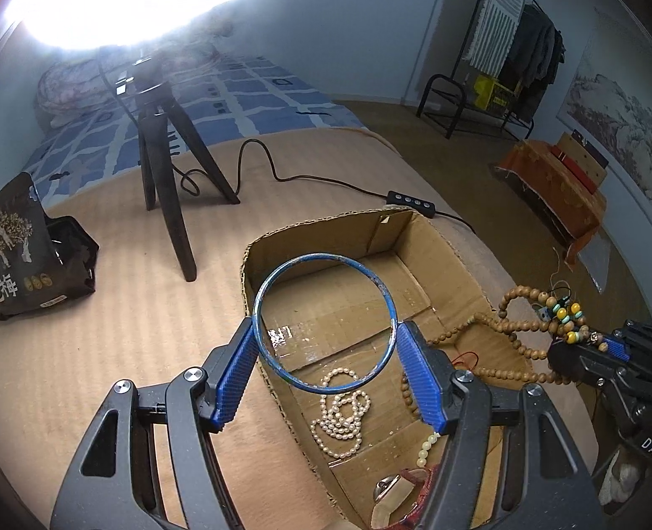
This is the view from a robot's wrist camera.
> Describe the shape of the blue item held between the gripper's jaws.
It is a round, open ring.
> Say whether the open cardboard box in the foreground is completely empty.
No, there are beads and other items inside it.
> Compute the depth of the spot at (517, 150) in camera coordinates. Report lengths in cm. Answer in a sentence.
The depth of the spot at (517, 150) is 105.6 cm.
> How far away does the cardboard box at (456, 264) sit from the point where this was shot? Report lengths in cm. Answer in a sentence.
The cardboard box at (456, 264) sits 20.8 cm from the camera.
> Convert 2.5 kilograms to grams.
2,500 grams
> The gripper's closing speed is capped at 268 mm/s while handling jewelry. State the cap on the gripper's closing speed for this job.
The closing speed is capped at 268 mm/s.
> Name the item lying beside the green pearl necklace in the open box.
The pearl necklace is white, not green.
